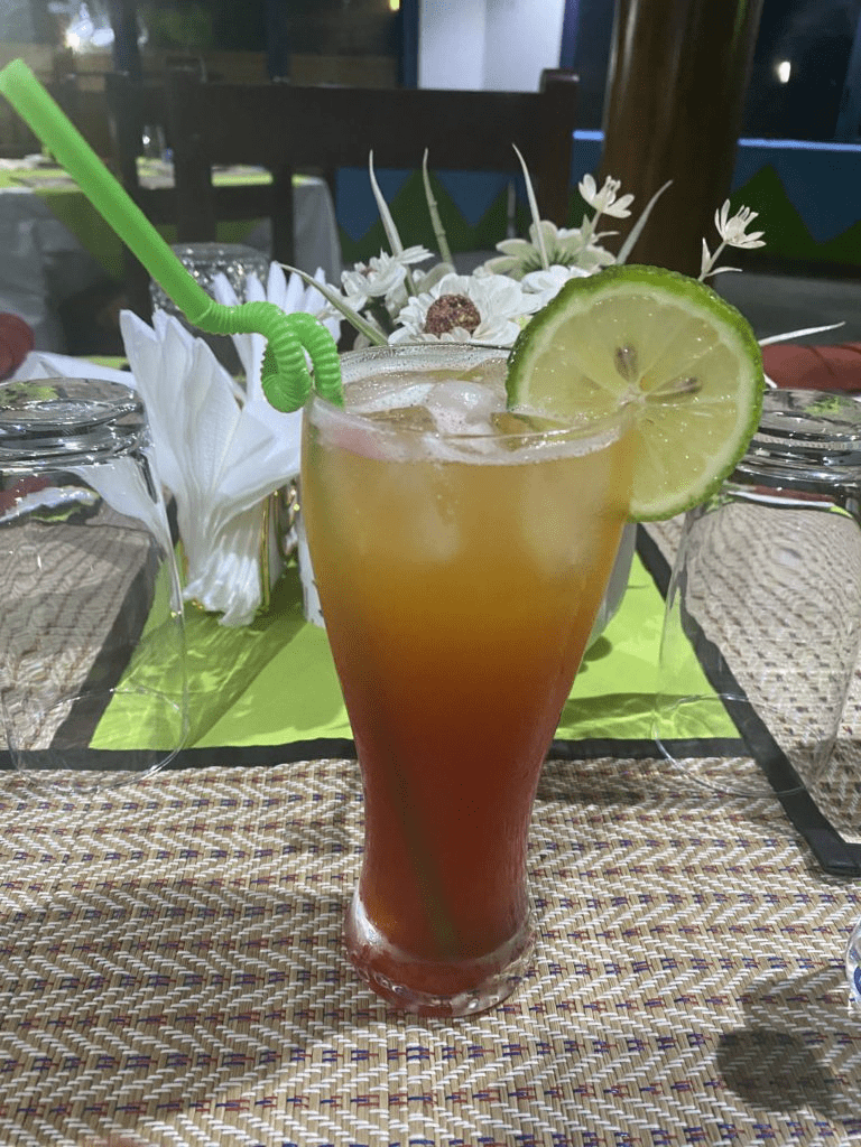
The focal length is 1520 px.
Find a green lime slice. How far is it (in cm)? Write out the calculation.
Position in the image: (647, 374)
Edges: (551, 302), (743, 449)
Size in pixels = √((743 - 551)² + (449 - 302)²) = 242 px
Real size ≈ 5.6 cm
Distance = focal length · real size / size in pixels = 1520 · 5.6 / 242 = 35.2 cm
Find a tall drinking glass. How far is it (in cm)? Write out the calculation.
Position in the image: (452, 647)
Edges: (443, 1014), (457, 348)
Size in pixels = √((457 - 443)² + (1014 - 348)²) = 666 px
Real size ≈ 15.6 cm
Distance = focal length · real size / size in pixels = 1520 · 15.6 / 666 = 35.6 cm
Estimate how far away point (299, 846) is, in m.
0.405
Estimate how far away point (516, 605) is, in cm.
34.9
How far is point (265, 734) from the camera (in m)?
0.444
